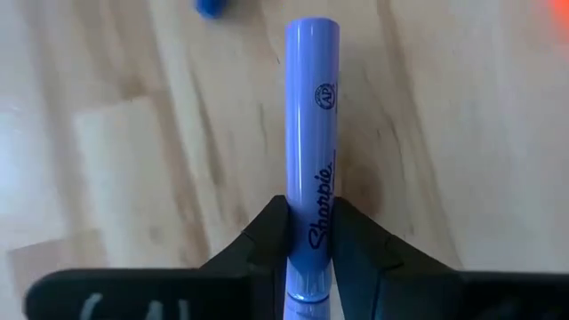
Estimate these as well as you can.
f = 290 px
the purple marker seen at x=313, y=32 est. width:
15 millimeters.
the purple marker seen at x=313, y=32 depth (from camera):
84 millimeters.
longest extent of the purple marker seen at x=313, y=32:
89 millimeters.
